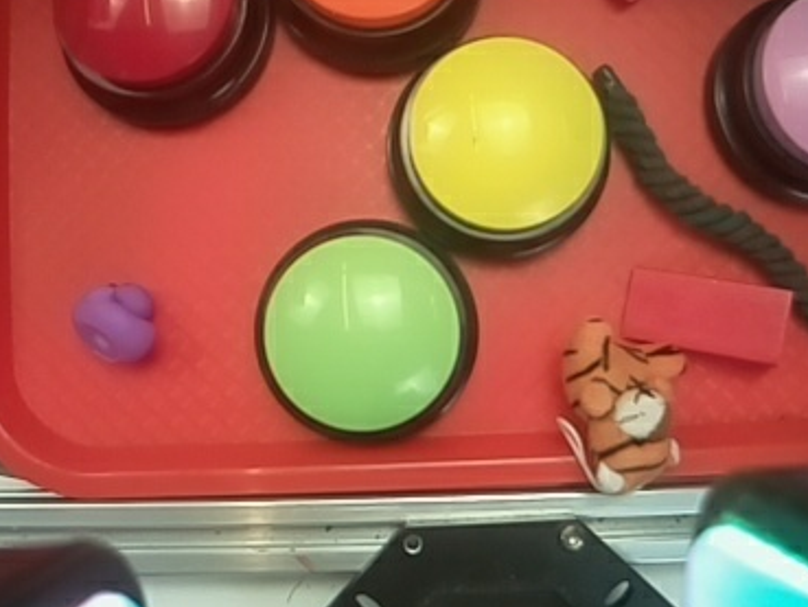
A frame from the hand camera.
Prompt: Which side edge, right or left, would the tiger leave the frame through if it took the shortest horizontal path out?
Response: right

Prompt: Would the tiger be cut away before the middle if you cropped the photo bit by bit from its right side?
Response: yes

